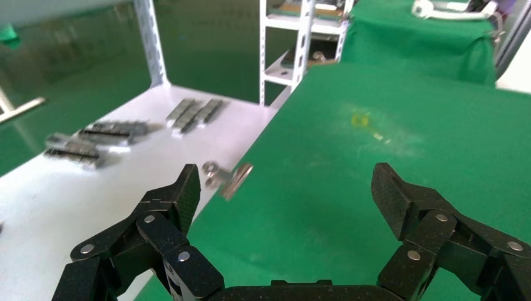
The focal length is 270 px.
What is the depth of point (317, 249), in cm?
32.7
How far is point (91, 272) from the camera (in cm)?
8.2
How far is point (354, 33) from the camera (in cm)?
125.3
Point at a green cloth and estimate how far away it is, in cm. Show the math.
Pixel: (441, 48)
Edges: (350, 26), (492, 49)
Size in pixels = √((492 - 350)² + (49 - 26)²) = 144 px
Real size ≈ 58.1 cm
Distance from the camera = focal length × real size / size in pixels = 270 × 58.1 / 144 = 108.9 cm
